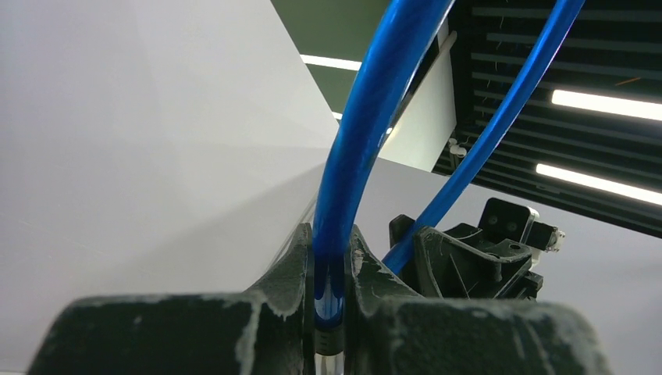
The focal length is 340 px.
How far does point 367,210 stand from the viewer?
1095 millimetres

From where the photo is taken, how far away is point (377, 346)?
0.109ft

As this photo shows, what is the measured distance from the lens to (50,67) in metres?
0.544

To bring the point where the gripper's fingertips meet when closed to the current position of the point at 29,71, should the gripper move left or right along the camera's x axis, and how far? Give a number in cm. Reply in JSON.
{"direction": "left", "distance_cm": 48.1}

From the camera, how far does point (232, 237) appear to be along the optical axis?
97.1 cm

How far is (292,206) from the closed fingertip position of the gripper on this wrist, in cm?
100.8

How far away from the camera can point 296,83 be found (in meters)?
0.987

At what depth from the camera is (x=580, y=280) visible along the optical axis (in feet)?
2.675

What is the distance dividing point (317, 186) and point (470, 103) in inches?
72.32

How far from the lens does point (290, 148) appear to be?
1.054m

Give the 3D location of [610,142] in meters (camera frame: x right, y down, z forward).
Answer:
(1.830, -0.307, 2.222)

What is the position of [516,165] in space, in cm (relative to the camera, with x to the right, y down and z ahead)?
(158.7, -20.6, 295.4)

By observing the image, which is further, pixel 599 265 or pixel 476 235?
pixel 599 265

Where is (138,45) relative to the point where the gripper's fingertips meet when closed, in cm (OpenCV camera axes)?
(-37.2, -28.9, 48.3)

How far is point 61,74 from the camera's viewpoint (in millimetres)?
558

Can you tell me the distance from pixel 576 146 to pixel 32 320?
2942mm

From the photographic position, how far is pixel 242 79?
838 millimetres

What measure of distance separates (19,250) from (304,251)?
0.731 meters

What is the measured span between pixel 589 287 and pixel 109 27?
115.5cm

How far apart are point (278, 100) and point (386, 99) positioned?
91.9 centimetres

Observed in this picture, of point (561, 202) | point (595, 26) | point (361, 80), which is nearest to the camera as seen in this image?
point (361, 80)

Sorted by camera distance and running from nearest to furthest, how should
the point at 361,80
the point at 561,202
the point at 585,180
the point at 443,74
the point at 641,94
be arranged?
1. the point at 361,80
2. the point at 641,94
3. the point at 443,74
4. the point at 585,180
5. the point at 561,202

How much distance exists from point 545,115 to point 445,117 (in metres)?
0.669

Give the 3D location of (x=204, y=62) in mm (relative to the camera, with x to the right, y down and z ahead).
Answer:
(-292, -280, 746)

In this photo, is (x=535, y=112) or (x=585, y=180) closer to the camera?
(x=535, y=112)

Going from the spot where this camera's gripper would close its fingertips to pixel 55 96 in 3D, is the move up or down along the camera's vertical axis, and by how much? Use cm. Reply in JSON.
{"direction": "up", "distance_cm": 17.3}

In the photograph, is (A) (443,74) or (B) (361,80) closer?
(B) (361,80)
